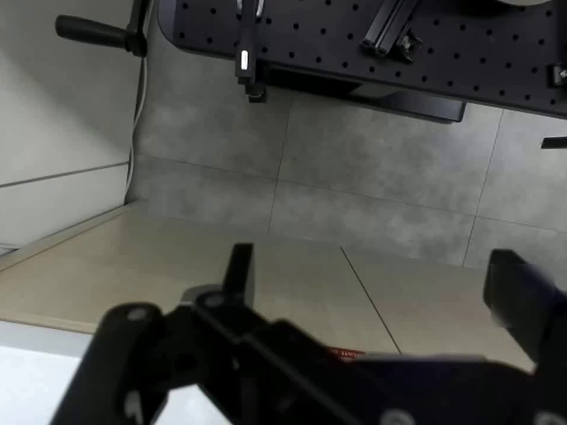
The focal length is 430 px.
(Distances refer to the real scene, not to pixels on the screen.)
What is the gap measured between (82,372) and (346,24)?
47.9cm

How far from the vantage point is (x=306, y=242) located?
1126 millimetres

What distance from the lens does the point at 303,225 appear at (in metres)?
1.298

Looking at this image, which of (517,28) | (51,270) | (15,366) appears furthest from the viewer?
(51,270)

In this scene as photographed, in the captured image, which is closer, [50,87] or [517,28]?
[517,28]

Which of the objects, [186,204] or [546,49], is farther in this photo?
[186,204]

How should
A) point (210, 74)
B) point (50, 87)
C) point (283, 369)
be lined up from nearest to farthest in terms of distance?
point (283, 369) → point (50, 87) → point (210, 74)

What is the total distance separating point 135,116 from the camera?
3.993 ft

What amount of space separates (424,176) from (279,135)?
445 mm

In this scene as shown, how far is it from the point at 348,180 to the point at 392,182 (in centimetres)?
13.0

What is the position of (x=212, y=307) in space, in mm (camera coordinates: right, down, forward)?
(-18, 25, 112)

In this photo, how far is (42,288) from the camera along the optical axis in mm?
575

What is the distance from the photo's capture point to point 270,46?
0.487 m

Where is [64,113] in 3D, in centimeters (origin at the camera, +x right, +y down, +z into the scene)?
(-38.6, -17.6, 77.6)

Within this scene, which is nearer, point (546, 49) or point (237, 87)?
point (546, 49)

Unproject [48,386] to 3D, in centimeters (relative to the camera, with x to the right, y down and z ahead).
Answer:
(-22.5, 16.7, 41.8)

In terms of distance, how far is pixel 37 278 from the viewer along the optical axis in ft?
1.980

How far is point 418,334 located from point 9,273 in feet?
1.930

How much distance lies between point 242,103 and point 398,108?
0.432 meters

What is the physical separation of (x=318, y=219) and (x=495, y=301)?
1145 mm

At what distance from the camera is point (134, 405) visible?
82mm

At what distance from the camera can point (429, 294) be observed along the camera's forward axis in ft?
2.807

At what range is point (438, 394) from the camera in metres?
0.085
